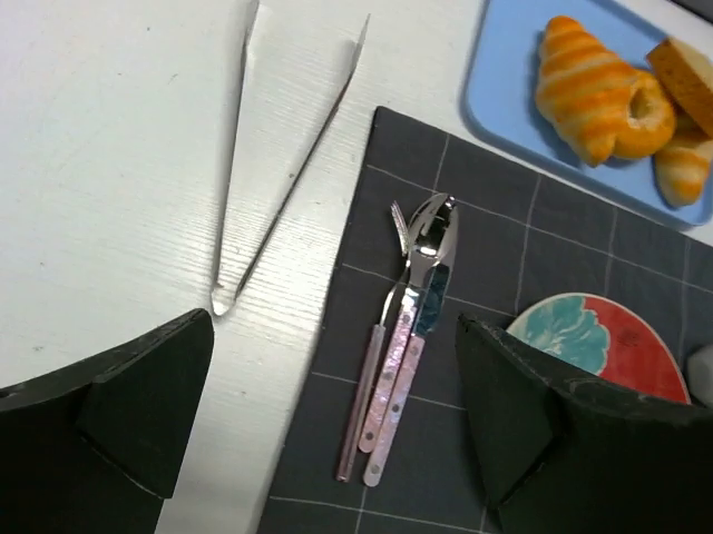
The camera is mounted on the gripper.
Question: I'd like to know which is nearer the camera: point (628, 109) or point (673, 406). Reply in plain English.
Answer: point (673, 406)

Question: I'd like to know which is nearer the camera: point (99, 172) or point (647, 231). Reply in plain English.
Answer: point (99, 172)

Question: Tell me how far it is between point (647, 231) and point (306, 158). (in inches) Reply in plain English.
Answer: I get 14.1 in.

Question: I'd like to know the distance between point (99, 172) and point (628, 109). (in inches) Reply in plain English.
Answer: Looks like 17.8 in.

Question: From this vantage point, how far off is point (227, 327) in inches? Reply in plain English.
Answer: It's about 12.4 in away.

